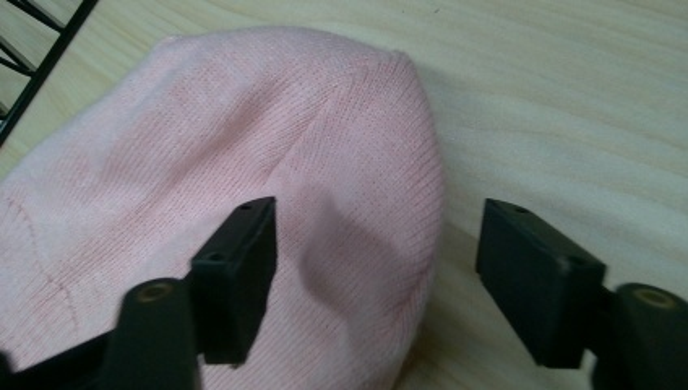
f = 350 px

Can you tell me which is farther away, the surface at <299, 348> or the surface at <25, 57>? surface at <25, 57>
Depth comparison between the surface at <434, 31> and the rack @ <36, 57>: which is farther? rack @ <36, 57>
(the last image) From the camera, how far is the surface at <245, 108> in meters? 0.16
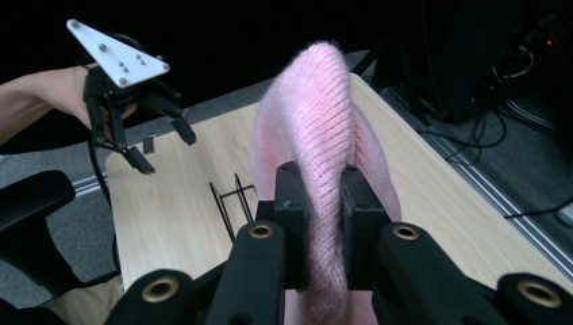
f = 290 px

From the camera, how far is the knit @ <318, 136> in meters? 0.09
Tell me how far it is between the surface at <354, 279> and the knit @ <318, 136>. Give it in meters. 0.04
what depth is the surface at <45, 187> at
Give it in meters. 0.51
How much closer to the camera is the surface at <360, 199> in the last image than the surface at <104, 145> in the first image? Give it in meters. 0.10
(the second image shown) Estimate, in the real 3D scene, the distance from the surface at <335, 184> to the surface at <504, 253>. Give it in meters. 0.50
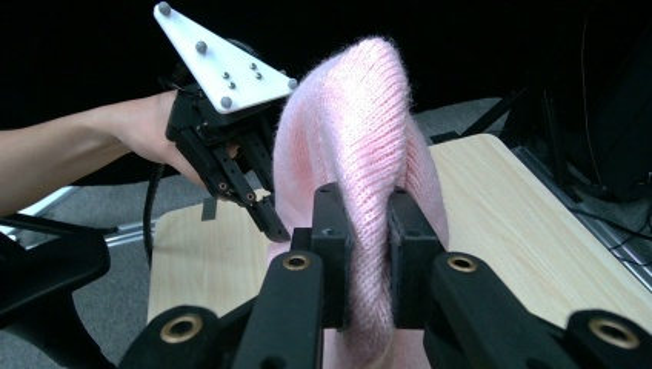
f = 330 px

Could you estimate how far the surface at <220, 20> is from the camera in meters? 0.92
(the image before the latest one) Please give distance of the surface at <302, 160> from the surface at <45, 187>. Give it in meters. 0.59
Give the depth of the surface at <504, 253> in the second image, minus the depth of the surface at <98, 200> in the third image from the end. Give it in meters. 0.27
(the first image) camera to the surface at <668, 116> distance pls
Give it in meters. 0.12
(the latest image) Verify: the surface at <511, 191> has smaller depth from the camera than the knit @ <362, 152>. No.
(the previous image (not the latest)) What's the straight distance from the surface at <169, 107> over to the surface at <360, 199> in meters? 0.36
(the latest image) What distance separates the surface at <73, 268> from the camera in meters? 0.43
